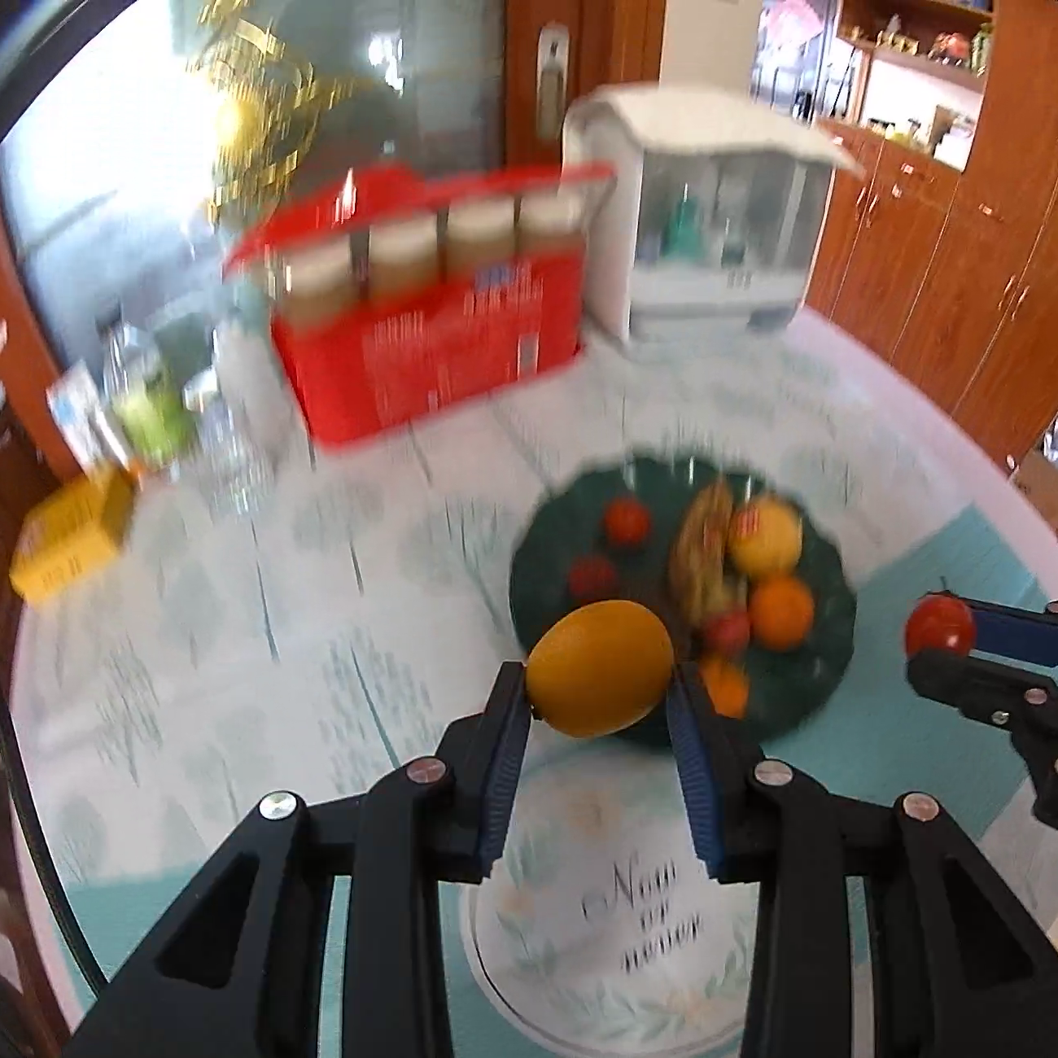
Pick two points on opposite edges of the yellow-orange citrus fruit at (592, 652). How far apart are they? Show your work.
Actual size ≈ 3.1 cm
Opposite edges: (575, 610), (623, 729)
Size in pixels = √((623 - 575)² + (729 - 610)²) = 128 px
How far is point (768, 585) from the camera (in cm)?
31.4
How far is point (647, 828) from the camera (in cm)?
25.6
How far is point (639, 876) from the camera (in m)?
0.238
